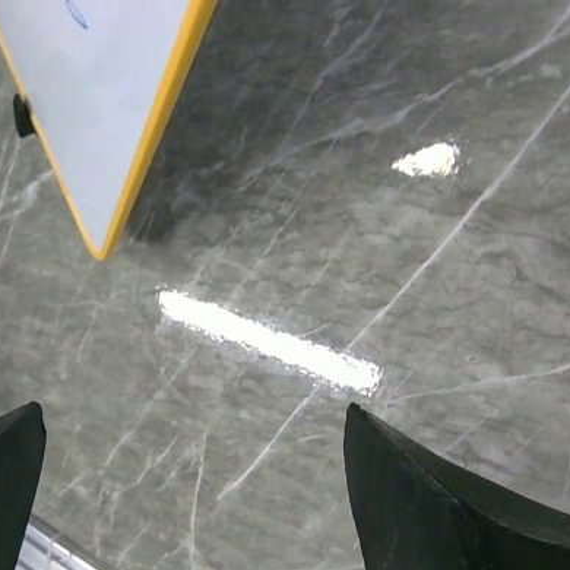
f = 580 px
1. In the direction the fingers point, how far is the whiteboard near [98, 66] ahead of the jaws? Report lengths in m. Number only.
0.170
